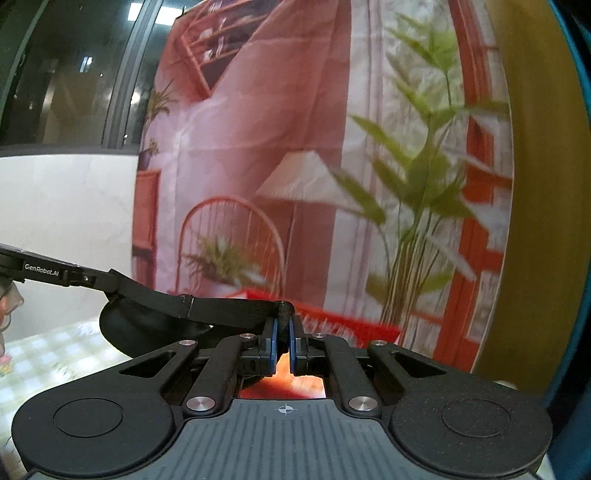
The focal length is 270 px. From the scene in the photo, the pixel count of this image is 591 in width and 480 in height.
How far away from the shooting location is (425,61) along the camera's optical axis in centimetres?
45.3

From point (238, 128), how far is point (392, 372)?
79.1 cm

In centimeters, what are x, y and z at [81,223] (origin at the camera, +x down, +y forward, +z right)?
(-15.2, 99.1, -90.1)

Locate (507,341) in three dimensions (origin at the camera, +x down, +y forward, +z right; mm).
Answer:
(185, 430, 494)

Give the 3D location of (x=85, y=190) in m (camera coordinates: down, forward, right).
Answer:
(-0.301, 0.982, -0.884)

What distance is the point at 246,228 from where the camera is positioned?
747mm

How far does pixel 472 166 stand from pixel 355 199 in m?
0.278

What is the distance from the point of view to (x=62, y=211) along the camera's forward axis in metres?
0.923

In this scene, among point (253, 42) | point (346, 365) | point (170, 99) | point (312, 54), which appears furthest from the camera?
point (170, 99)

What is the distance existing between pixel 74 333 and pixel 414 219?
78.0 centimetres

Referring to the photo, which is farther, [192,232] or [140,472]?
[192,232]

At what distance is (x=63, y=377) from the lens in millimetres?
326

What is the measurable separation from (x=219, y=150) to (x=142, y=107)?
0.853 meters

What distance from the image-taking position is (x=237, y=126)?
0.730 metres

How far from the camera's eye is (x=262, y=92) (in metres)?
0.676

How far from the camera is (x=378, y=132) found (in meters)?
0.541

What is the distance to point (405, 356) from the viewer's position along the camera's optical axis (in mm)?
77

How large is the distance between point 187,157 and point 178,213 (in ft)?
0.640

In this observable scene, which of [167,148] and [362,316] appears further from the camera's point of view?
[167,148]

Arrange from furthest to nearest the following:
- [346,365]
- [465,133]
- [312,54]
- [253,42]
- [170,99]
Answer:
[170,99]
[253,42]
[312,54]
[465,133]
[346,365]

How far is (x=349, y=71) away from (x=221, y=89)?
42.3 cm

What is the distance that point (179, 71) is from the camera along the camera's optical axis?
0.848 m

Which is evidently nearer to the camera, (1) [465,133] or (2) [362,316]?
(1) [465,133]
